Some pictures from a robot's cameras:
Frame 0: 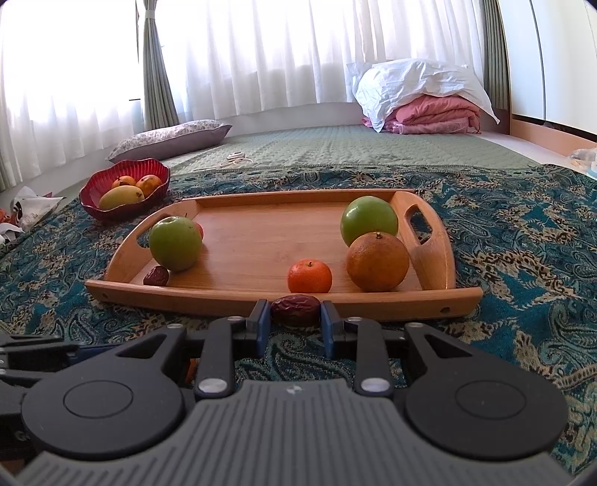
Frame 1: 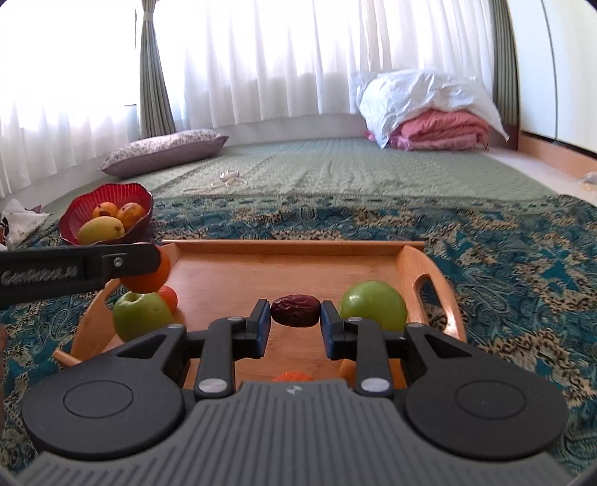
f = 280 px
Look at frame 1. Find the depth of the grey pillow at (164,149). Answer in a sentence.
It's about 120.3 centimeters away.

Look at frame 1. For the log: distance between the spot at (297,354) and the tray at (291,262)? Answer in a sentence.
My estimate is 14.8 centimeters.

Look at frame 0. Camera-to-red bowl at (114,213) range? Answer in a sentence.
Its depth is about 45.9 centimeters.

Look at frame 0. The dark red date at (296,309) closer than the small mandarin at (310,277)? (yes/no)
yes

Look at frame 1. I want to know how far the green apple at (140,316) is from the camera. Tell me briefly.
About 20.2 centimeters.

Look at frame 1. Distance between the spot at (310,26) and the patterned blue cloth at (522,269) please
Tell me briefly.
Somewhere around 161.0 centimeters.

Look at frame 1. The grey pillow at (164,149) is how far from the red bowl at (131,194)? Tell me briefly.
Somewhere around 78.4 centimeters.

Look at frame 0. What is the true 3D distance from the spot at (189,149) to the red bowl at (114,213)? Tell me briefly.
roughly 97.8 centimeters

